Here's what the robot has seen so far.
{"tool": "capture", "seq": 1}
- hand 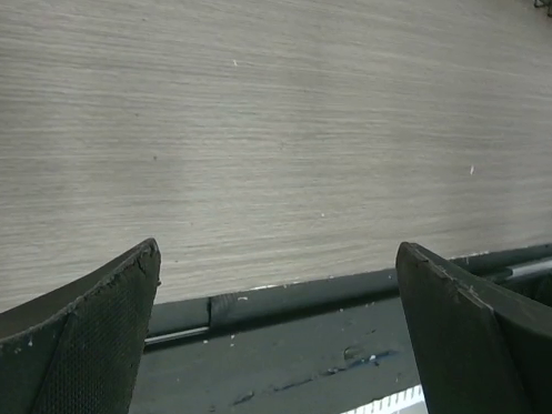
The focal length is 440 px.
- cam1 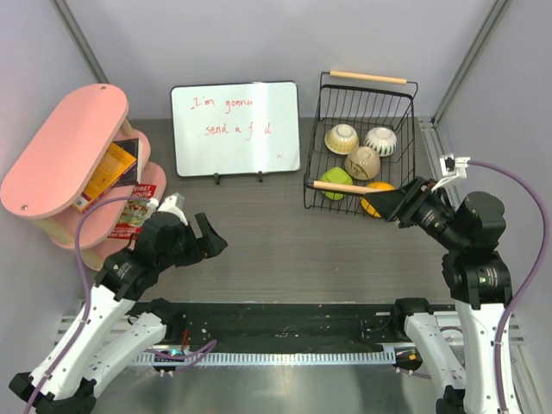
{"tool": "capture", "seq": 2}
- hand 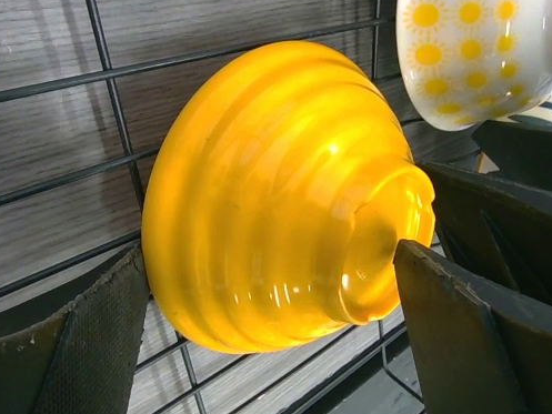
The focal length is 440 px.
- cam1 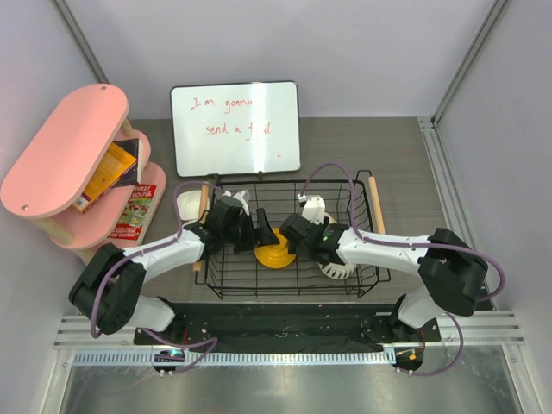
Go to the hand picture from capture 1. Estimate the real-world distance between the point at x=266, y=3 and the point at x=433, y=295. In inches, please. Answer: 10.6
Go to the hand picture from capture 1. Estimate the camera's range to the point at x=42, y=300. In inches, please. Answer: 3.7
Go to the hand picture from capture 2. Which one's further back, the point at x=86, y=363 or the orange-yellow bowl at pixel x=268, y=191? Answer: orange-yellow bowl at pixel x=268, y=191
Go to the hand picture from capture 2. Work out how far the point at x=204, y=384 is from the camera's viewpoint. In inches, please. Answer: 8.5
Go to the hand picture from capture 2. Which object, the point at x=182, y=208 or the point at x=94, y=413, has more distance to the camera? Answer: point at x=182, y=208
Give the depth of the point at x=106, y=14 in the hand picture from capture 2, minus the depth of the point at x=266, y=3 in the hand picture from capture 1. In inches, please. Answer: -6.9
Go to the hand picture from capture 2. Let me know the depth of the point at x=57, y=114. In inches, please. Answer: 5.5
